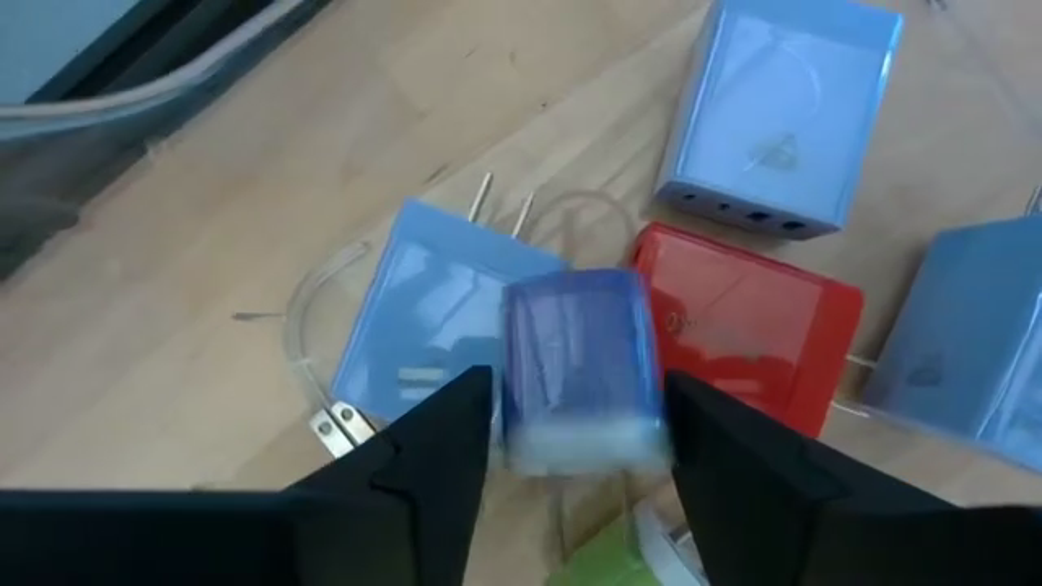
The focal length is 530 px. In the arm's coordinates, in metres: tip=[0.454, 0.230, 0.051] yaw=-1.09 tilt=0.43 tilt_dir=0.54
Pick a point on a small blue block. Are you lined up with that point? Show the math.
Small blue block: pixel (580, 373)
Where the gripper would land: (574, 389)
Offset right in the image ≈ 0.001 m
Offset up in the image ≈ 0.004 m
Image right, in the arm's axes = (cos(yaw), sin(yaw)) = (cos(-1.09), sin(-1.09)) = (0.462, -0.887)
Image up, in the arm's axes = (-sin(yaw), cos(yaw)) = (0.887, 0.462)
Move = offset right * image right + offset up * image up = 0.001 * (0.462, -0.887) + 0.004 * (0.887, 0.462) = (0.004, 0.001) m
Target = tip + move = (0.454, 0.230) + (0.004, 0.001) = (0.458, 0.231) m
Distance to move = sqrt(0.004^2 + 0.001^2) = 0.004 m
Lined up (within 0.02 m)? 0.004 < 0.02, so yes
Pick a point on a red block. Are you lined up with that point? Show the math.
Red block: pixel (749, 326)
Where the gripper would land: (574, 389)
Offset right in the image ≈ 0.045 m
Offset up in the image ≈ 0.014 m
Image right, in the arm's axes = (cos(yaw), sin(yaw)) = (cos(-1.09), sin(-1.09)) = (0.462, -0.887)
Image up, in the arm's axes = (-sin(yaw), cos(yaw)) = (0.887, 0.462)
Move = offset right * image right + offset up * image up = 0.045 * (0.462, -0.887) + 0.014 * (0.887, 0.462) = (0.033, -0.033) m
Target = tip + move = (0.454, 0.230) + (0.033, -0.033) = (0.487, 0.197) m
Distance to move = sqrt(0.033^2 + (-0.033)^2) = 0.047 m
Lined up (within 0.02 m)? 0.047 >= 0.02, so no
